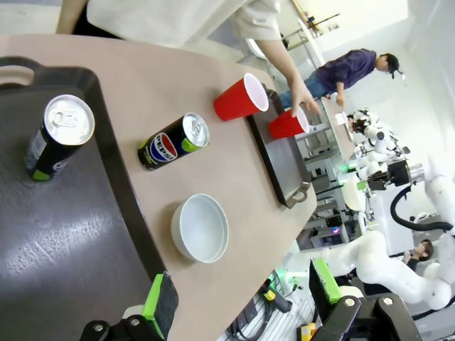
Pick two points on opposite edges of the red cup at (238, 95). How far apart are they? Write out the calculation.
Actual span ≈ 8.2 cm
Endpoints: (235, 83), (244, 116)
Span in the image = √((244 − 235)² + (116 − 83)²) = 34 px
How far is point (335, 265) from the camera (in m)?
0.831
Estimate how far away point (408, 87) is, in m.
3.510
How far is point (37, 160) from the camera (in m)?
0.216
